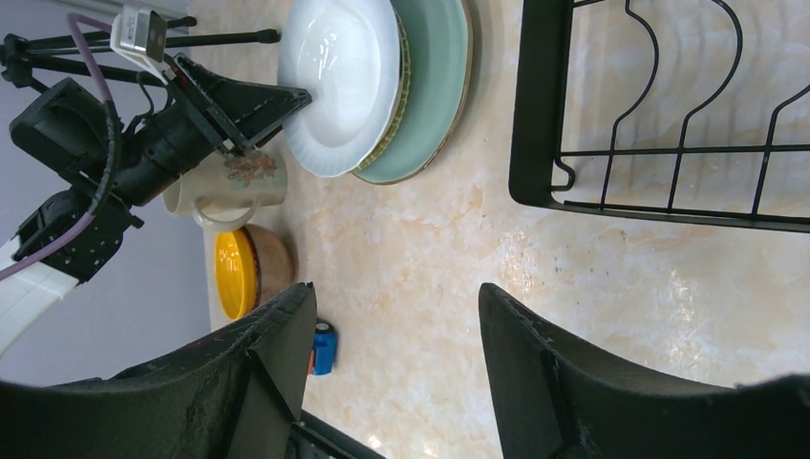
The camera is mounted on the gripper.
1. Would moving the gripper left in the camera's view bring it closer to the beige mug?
yes
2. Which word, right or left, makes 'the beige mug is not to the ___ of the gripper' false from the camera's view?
left
